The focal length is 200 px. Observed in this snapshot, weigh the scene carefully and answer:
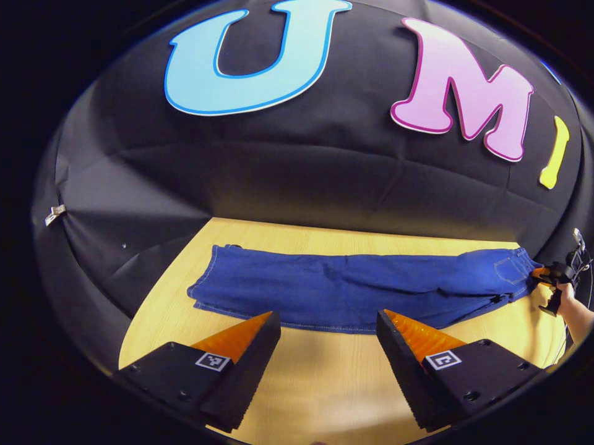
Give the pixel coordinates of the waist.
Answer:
(520, 266)

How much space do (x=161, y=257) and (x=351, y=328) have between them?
60.4 cm

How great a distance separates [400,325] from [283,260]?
0.330 metres

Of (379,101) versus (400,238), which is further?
(400,238)

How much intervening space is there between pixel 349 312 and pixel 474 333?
30.8cm

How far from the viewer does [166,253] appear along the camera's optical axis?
21.47 inches

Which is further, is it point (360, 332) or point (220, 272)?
point (220, 272)

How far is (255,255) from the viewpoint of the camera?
435 mm

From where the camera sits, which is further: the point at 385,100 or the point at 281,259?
the point at 281,259

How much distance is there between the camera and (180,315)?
0.996 ft

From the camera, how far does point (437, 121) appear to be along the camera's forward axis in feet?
0.734

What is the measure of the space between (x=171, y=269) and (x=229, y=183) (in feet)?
0.914

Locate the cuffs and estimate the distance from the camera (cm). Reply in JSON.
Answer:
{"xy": [208, 288], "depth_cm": 35.3}

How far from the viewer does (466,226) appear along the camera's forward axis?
0.410m

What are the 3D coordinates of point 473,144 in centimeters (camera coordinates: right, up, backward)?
(32.4, 17.5, -23.5)

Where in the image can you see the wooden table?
[328,384]

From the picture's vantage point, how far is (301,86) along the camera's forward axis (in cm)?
23.5

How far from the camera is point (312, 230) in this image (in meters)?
0.519

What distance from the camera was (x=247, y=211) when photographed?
1.704 feet

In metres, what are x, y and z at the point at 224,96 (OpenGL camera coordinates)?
(-0.133, 0.238, -0.253)
